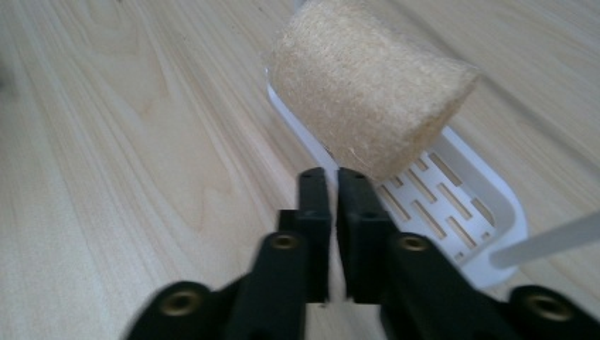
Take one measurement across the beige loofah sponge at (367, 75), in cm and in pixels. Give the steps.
True span: about 5.7 cm
Edges: (326, 148), (393, 32)
Apparent span = sqrt((393 - 326)^2 + (148 - 32)^2) = 134 px
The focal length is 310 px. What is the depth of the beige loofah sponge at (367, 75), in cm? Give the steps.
Distance from the camera = focal length * true span / apparent span = 310 * 5.7 / 134 = 13.2 cm
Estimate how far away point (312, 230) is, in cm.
7.6
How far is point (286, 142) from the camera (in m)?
0.17
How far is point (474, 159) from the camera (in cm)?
15.5
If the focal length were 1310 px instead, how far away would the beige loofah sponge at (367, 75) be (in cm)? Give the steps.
Distance from the camera = focal length * true span / apparent span = 1310 * 5.7 / 134 = 55.7 cm
